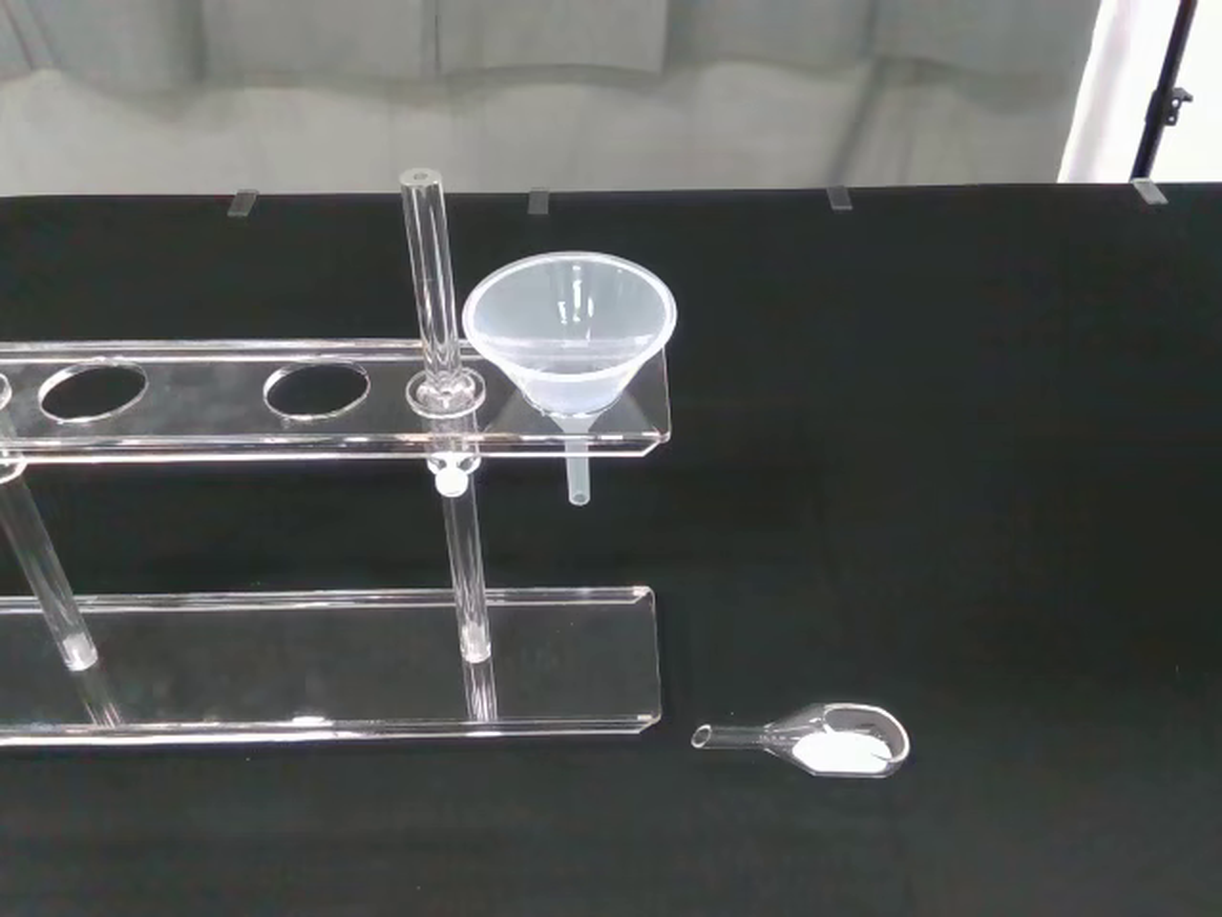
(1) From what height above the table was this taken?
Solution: The camera is at 19.5 inches.
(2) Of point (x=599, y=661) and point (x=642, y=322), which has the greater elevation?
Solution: Point (x=642, y=322) is higher.
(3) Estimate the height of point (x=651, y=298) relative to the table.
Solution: Its height is 8.8 inches.
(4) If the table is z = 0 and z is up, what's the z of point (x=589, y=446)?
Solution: It's 7.1 inches up.
